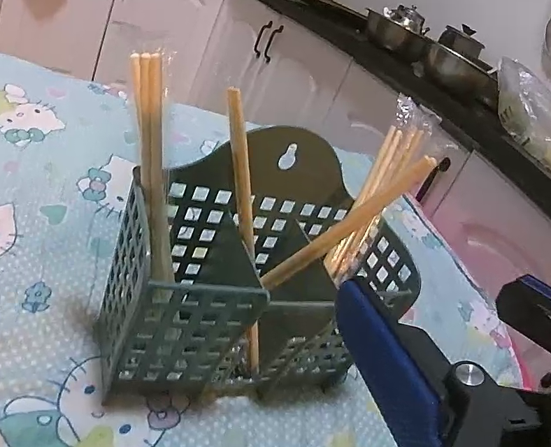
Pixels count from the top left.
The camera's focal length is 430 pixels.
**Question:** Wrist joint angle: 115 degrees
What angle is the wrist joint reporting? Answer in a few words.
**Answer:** 115 degrees

**Question:** does the camera sit more than 9 centimetres from the spot at pixel (40, 438)
(Y/N)
**Answer:** Y

**Question:** Is the spot at pixel (482, 352) further away from the camera than the spot at pixel (235, 258)? (Y/N)
**Answer:** Y

**Question:** Can you tell if the spot at pixel (329, 211) is more than 20 centimetres away from the camera? (Y/N)
**Answer:** Y

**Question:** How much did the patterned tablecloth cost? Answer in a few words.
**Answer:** The photo can't show that.

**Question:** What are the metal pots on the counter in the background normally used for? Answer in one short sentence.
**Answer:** They are normally used for cooking food.

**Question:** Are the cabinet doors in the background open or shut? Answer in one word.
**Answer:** Shut

**Question:** As seen in the photo, which lies farther from the camera: the dark green slotted utensil basket @ (199, 337) or the spot at pixel (62, 319)?
**Answer:** The spot at pixel (62, 319) lies farther out.

